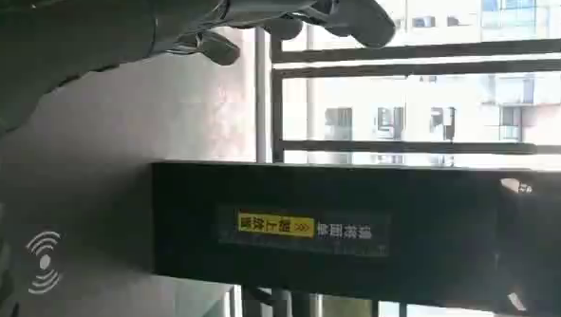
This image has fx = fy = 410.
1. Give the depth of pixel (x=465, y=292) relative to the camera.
About 0.424 meters.
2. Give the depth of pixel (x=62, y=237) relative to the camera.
About 0.397 meters.
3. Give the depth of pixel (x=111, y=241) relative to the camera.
About 0.470 meters.
